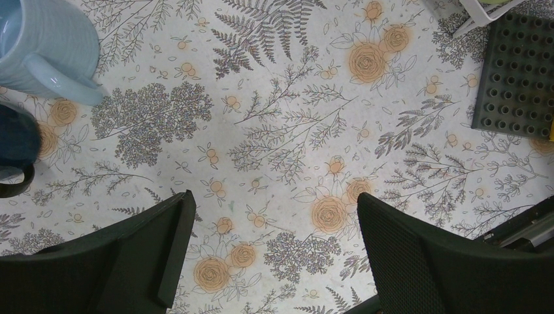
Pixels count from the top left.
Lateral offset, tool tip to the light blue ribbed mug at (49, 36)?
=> Left: 19.2 cm
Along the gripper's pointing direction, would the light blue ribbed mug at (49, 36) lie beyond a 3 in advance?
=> Yes
